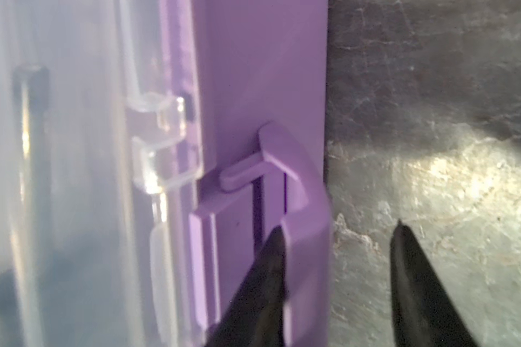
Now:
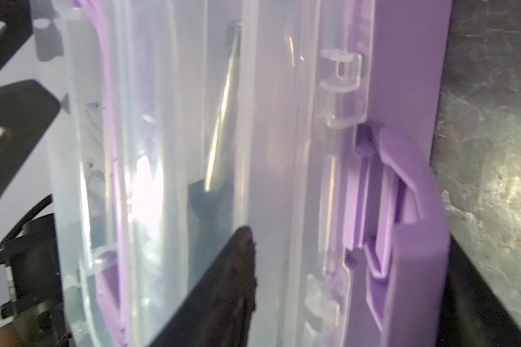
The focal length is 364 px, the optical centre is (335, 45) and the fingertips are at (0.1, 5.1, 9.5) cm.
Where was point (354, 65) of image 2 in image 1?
[173, 112]
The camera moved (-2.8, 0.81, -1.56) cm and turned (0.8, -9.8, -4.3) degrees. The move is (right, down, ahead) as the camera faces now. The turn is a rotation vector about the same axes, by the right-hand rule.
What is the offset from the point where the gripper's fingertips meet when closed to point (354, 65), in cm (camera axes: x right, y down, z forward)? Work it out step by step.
Match in image 1: (173, 112)
Lens distortion: small
With the camera's turn undone = (173, 112) rotated by (-0.8, 9.8, 4.3) degrees = (238, 104)
Disparity in x = 238 - 354 = -116 px
Pixels from centre = 238 - 335 = -97 px
Depth = (focal length * move right - pixels from centre * move ahead) / disparity = (364 * (-2.8) - (-97) * (-1.56)) / (-116) = (-1019.2 - 151.32) / (-116) = -1170.52 / (-116) = 10.1 cm
Right of the camera = (x - centre x) * depth / focal length = (354 - 335) * 10.1 / 364 = 0.5 cm
Down from the camera = (y - centre y) * depth / focal length = (65 - 45) * 10.1 / 364 = 0.6 cm
Offset = (right, down, depth) - fingertips = (0.5, 0.6, 10.1) - (0.1, 5.1, 9.5) = (0.4, -4.5, 0.6) cm
Would the fingertips close on that exact spot? no
